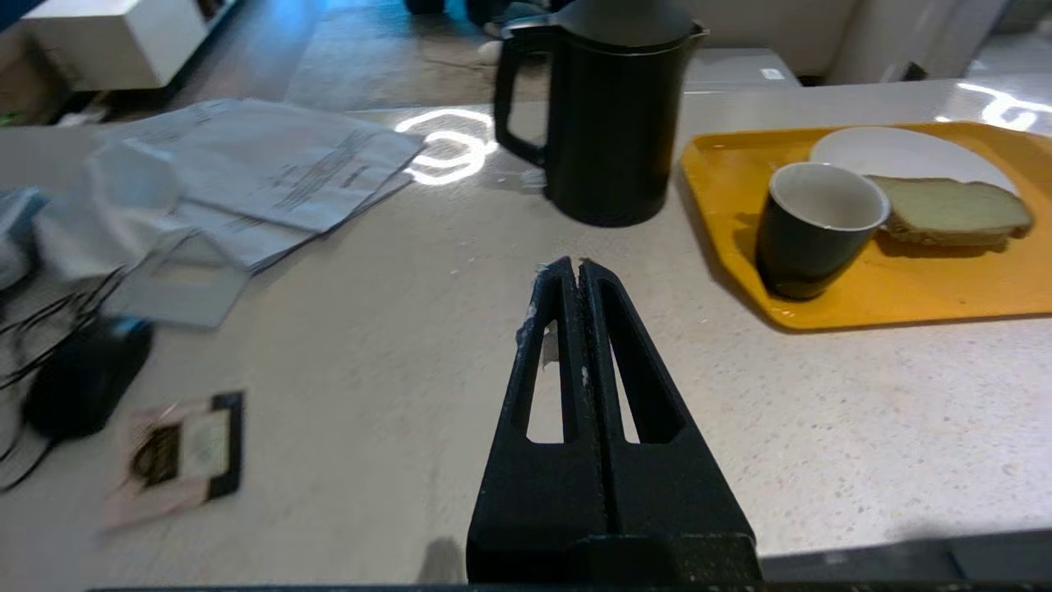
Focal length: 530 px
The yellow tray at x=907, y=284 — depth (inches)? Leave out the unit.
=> 20.0
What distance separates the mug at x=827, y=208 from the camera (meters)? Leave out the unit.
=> 0.484
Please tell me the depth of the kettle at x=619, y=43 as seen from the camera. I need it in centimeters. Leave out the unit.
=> 43.8
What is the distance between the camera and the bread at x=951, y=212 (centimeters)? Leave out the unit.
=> 53.3
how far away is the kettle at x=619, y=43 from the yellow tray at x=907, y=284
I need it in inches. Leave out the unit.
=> 14.0
